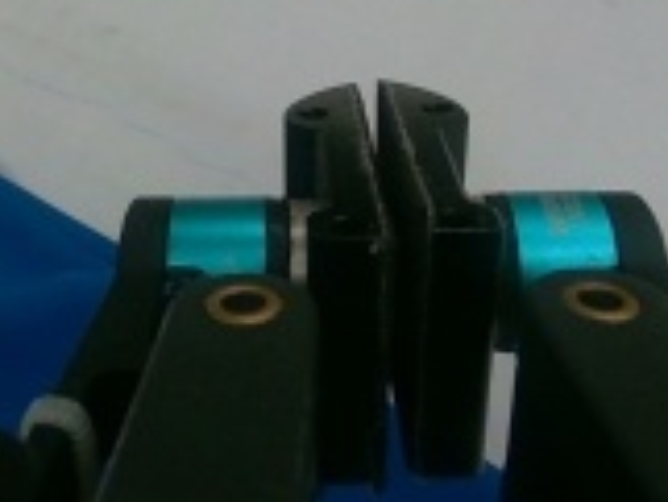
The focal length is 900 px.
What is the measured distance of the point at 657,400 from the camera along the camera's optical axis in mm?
67

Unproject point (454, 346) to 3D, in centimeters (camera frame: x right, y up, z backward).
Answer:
(1.2, -0.9, -9.3)

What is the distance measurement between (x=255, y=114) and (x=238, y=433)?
0.15 m

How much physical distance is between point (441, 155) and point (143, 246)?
34mm

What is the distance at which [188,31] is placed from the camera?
0.718 ft

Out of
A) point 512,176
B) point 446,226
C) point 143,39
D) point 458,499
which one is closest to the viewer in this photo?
point 446,226

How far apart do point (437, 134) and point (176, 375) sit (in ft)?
0.16

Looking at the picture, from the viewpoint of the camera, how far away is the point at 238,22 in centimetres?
21.9

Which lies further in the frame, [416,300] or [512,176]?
[512,176]

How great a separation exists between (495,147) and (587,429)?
0.13 m

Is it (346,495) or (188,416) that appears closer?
(188,416)

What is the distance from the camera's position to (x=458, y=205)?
92mm

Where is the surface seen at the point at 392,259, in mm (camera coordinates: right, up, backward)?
(6, -1, -99)

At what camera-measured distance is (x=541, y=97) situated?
200 mm

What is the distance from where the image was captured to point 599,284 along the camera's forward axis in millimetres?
81

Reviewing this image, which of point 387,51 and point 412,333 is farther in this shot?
point 387,51

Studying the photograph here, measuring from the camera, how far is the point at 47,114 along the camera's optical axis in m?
0.21

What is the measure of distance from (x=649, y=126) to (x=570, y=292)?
0.414ft

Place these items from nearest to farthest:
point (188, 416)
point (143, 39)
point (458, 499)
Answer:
point (188, 416), point (458, 499), point (143, 39)

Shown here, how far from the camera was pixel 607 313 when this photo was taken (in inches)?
3.04

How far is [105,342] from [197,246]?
16 millimetres

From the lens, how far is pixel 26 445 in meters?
0.06

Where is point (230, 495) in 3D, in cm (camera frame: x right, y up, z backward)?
(-0.7, -1.5, -5.7)
